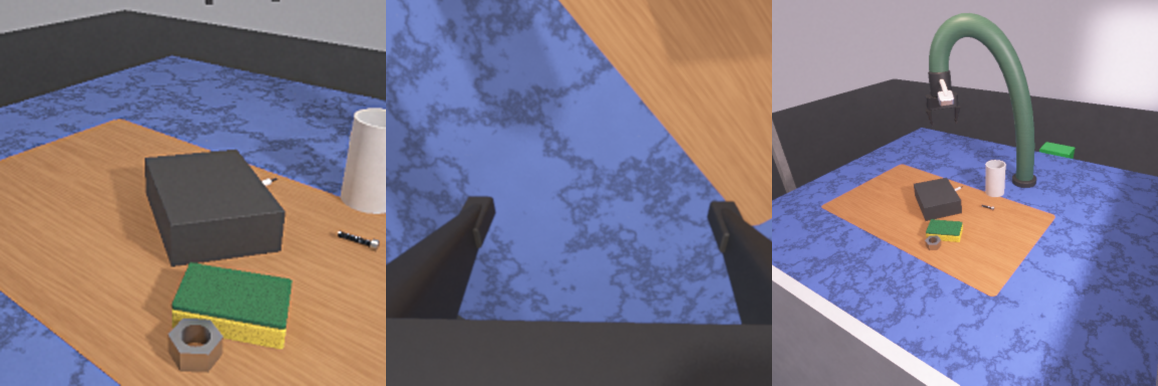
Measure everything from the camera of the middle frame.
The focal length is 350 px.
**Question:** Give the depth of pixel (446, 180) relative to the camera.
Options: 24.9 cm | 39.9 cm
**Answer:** 39.9 cm

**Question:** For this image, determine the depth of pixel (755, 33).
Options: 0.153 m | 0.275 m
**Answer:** 0.275 m

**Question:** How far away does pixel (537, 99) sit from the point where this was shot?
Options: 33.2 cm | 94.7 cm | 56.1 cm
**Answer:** 33.2 cm

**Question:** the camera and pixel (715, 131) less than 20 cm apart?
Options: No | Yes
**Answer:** No

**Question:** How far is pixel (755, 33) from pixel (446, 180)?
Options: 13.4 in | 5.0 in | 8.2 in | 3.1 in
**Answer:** 13.4 in

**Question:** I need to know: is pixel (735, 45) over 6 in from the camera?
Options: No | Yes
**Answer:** Yes

